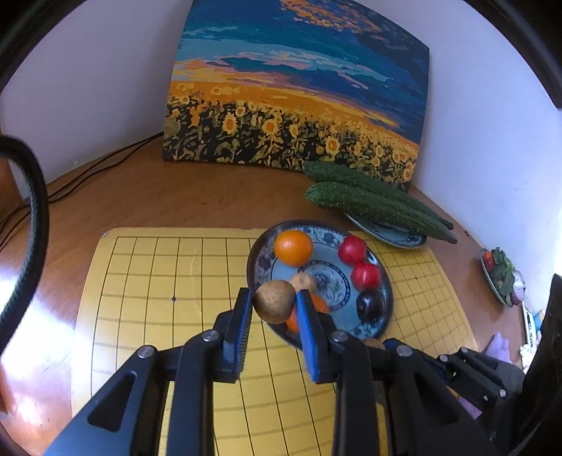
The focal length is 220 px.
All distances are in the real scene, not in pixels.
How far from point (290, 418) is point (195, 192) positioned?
10.40 inches

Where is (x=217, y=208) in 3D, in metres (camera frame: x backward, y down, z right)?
(-0.247, -0.035, -0.064)

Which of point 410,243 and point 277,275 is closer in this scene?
point 277,275

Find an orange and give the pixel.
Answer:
[318,304]

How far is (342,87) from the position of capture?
28.0 cm

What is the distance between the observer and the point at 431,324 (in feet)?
0.619

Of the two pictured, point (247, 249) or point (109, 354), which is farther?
point (247, 249)

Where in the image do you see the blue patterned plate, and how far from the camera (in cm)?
(262, 260), 19.3 cm

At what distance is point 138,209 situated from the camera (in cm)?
21.9

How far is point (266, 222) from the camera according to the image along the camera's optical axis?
0.248 metres

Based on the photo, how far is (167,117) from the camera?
0.260 metres

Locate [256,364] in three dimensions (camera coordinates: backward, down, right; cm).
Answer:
(-13.8, 9.2, -1.1)

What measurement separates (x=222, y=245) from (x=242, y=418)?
0.508 feet

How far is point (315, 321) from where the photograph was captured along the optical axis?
3.47 inches

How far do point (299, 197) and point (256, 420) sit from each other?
10.62 inches

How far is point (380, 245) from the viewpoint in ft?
0.859

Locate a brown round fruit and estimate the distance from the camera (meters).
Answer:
[275,302], 0.113 meters

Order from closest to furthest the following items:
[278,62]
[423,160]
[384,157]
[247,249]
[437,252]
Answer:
[247,249] < [278,62] < [437,252] < [384,157] < [423,160]

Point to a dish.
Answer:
[489, 281]

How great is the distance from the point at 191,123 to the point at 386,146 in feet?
1.143

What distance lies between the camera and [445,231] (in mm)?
254
